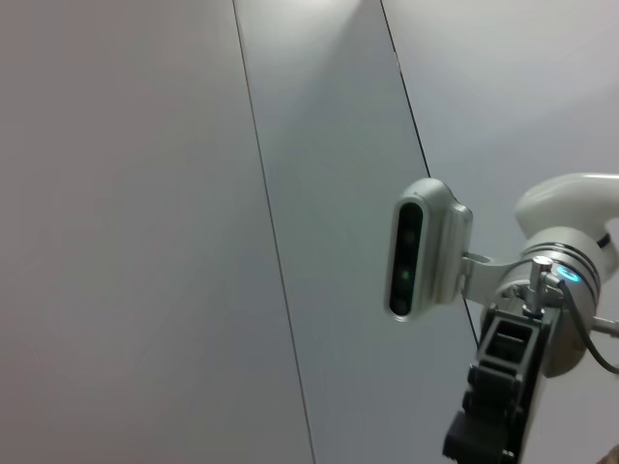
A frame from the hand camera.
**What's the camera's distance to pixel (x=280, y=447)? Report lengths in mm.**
578 millimeters

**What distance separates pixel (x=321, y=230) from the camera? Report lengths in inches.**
29.2 inches

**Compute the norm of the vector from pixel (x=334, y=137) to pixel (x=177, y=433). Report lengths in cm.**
47.6 centimeters

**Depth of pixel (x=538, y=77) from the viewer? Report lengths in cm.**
89.2 centimeters

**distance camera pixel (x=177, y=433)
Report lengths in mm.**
508 millimeters

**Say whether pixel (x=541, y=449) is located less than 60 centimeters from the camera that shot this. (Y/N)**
N

